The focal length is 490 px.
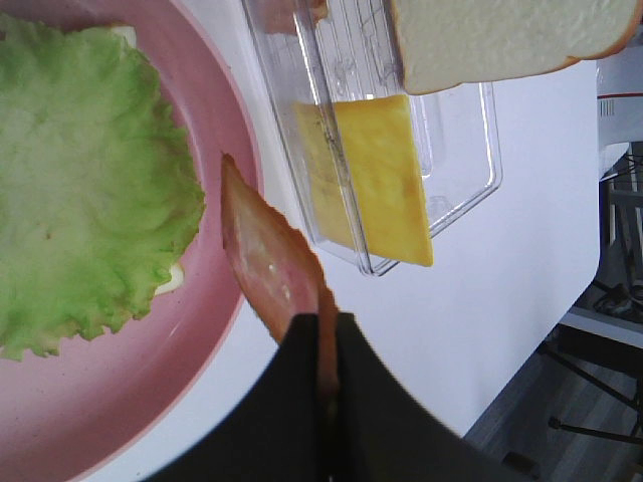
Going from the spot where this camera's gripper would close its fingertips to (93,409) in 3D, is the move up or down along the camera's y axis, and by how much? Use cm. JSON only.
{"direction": "down", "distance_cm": 4.8}

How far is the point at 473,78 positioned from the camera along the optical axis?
28.5 centimetres

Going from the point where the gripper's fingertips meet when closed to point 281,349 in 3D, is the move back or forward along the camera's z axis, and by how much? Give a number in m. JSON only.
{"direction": "back", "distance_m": 0.023}

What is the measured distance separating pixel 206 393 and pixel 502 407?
6.518 feet

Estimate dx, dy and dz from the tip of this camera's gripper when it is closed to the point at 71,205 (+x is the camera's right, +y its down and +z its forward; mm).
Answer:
(-89, -36, 58)

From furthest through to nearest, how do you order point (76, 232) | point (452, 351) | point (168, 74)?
point (452, 351) > point (168, 74) > point (76, 232)

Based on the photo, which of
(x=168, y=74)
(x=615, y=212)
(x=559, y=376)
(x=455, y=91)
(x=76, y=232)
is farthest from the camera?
(x=615, y=212)

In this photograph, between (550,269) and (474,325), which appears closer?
(474,325)

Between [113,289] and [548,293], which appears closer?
[113,289]

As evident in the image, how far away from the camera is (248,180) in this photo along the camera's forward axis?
227 millimetres

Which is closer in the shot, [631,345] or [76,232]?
[76,232]

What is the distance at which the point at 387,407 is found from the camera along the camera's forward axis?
0.078m

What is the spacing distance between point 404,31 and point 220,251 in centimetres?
17.3

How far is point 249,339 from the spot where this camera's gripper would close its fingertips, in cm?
16.4

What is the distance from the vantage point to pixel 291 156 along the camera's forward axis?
27.1 centimetres

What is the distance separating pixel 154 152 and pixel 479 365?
14.51 inches

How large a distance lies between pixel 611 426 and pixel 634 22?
326.9 cm

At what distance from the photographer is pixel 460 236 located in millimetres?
401

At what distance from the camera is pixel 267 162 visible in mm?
266

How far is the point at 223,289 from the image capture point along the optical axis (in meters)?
0.231

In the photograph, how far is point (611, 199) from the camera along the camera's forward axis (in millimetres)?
2680

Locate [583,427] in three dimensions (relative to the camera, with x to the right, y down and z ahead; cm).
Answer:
(132.3, 104.8, 251.2)

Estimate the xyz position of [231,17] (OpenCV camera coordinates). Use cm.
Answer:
(-4.2, -9.7, 24.0)

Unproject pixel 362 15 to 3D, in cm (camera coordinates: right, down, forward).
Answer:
(2.5, -11.9, 29.1)

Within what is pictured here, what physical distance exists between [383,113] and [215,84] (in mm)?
72

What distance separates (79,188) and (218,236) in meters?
0.069

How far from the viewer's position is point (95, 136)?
0.595ft
